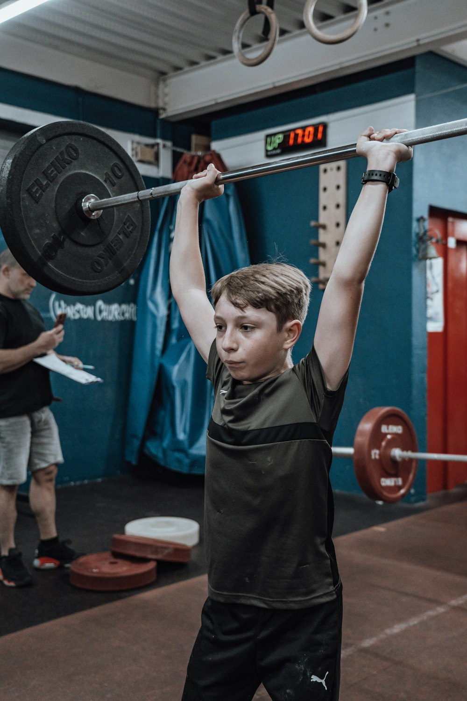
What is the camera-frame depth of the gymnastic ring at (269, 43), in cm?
231.2
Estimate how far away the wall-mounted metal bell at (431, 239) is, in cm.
349.8
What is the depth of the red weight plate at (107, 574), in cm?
237.1
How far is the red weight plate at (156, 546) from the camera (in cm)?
252.9
